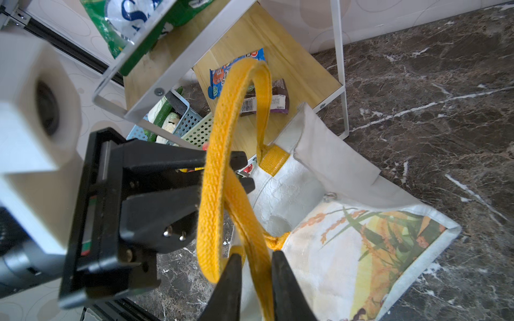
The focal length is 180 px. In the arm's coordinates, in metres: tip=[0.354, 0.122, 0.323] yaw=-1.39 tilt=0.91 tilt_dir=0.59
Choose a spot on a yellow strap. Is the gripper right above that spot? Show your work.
Yellow strap: at (222, 190)
Spot straight below the gripper: (254, 261)
Gap right in the picture ≈ -0.001 m
Gap up in the picture ≈ 0.031 m
Picture right, in the arm's axes = (cos(yaw), sin(yaw)) = (cos(-1.39), sin(-1.39)) = (0.180, -0.984)
Picture up, in the arm's axes = (-sin(yaw), cos(yaw)) = (0.984, 0.180)
Move = gap right * picture right + gap up * picture up = -0.001 * (0.180, -0.984) + 0.031 * (0.984, 0.180) = (0.030, 0.007) m
Target = tip + move = (0.354, 0.122) + (0.030, 0.007) = (0.384, 0.129) m
Length of the move = sqrt(0.030^2 + 0.007^2) = 0.031 m
Lined up (within 0.02 m)? 0.031 >= 0.02, so no
